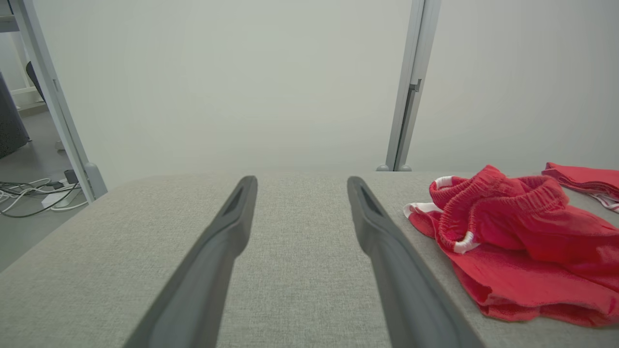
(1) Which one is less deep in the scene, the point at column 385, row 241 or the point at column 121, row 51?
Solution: point at column 385, row 241
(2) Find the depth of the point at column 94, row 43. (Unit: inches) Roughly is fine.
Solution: 24
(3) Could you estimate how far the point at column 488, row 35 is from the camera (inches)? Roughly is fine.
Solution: 23
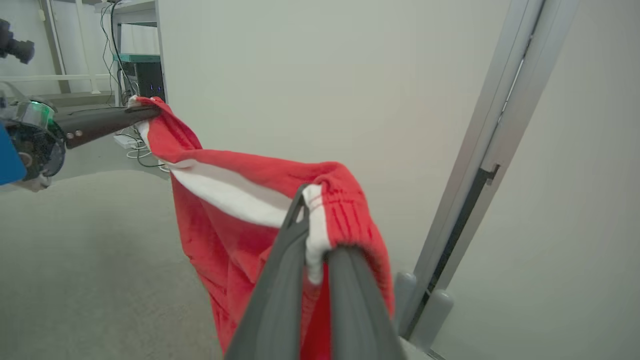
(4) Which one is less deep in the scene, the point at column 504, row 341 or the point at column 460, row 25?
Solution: point at column 460, row 25
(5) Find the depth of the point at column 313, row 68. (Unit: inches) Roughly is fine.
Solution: 20
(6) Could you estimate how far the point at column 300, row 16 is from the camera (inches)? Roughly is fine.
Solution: 19
